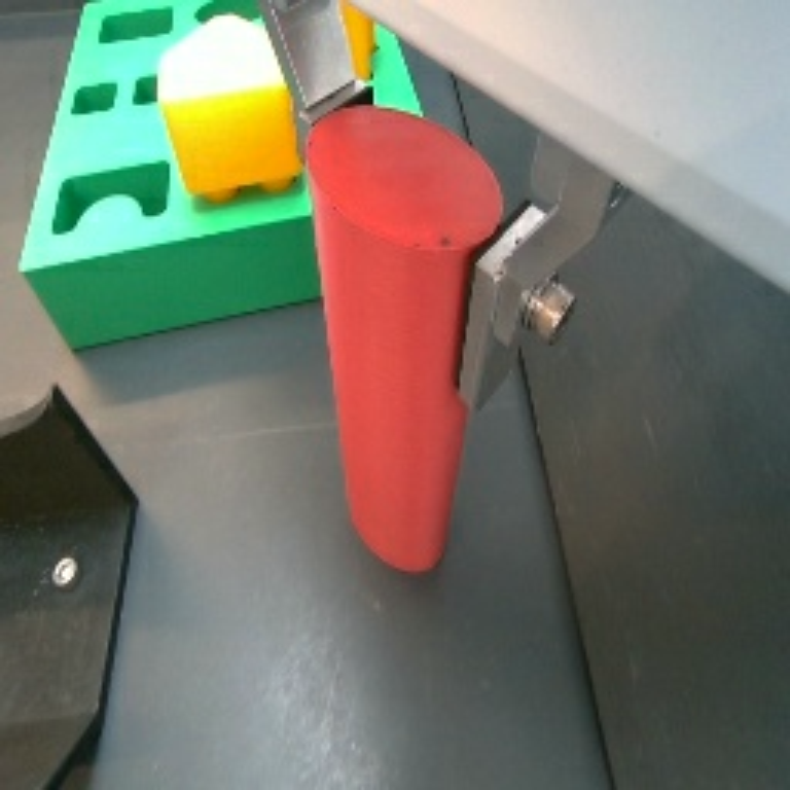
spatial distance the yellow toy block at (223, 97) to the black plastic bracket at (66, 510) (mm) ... 166
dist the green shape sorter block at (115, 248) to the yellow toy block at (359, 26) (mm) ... 179
